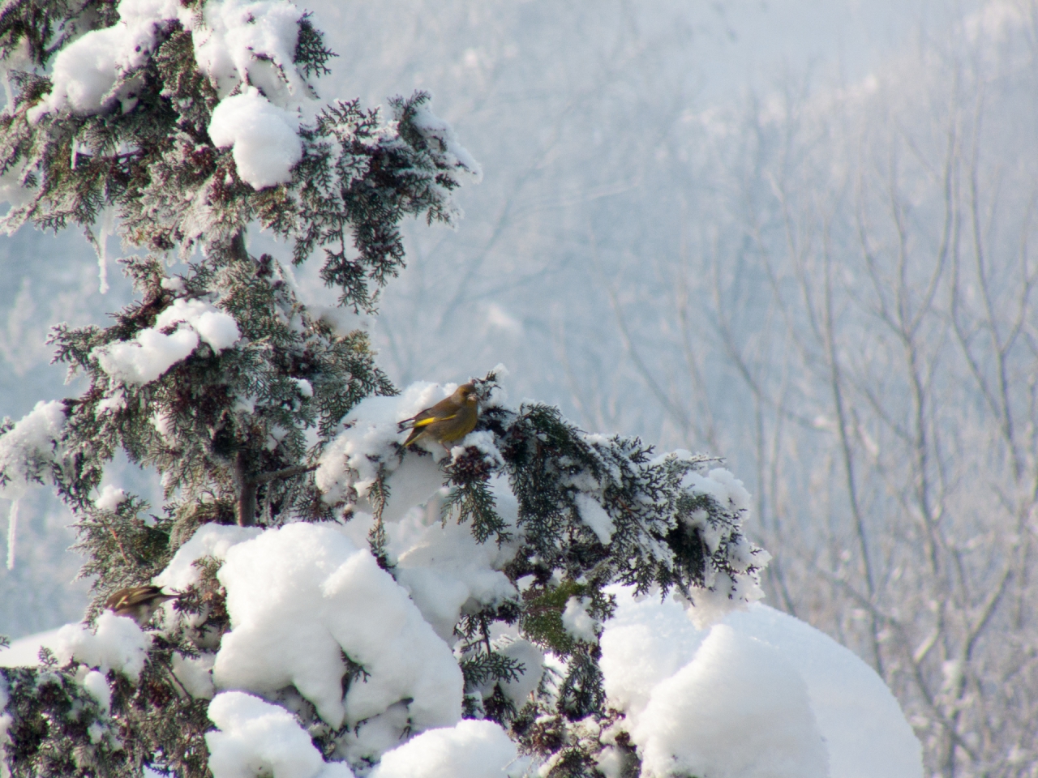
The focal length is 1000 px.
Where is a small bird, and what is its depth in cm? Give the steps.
Position in the image: (445, 418)
Edges: (404, 441), (478, 399)
Size in the image = sqrt((478 - 404)**2 + (441 - 399)**2) = 85 px
Actual size ~ 12.8 cm
Depth = focal length * actual size / size in the image = 1000 * 12.8 / 85 = 150.6 cm
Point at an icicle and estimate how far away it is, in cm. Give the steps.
Position in the image: (104, 247)
Edges: (100, 292), (108, 207)
Size in the image = sqrt((108 - 100)**2 + (292 - 207)**2) = 85 px
Actual size ~ 15.5 cm
Depth = focal length * actual size / size in the image = 1000 * 15.5 / 85 = 182.4 cm
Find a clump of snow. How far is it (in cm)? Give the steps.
Position in the image: (328, 622)
Edges: (222, 566), (459, 706)
Size in the image = sqrt((459 - 222)**2 + (706 - 566)**2) = 275 px
Actual size ~ 38.8 cm
Depth = focal length * actual size / size in the image = 1000 * 38.8 / 275 = 141.1 cm
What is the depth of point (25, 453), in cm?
155.4
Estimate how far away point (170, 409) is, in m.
1.498
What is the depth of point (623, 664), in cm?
176.9
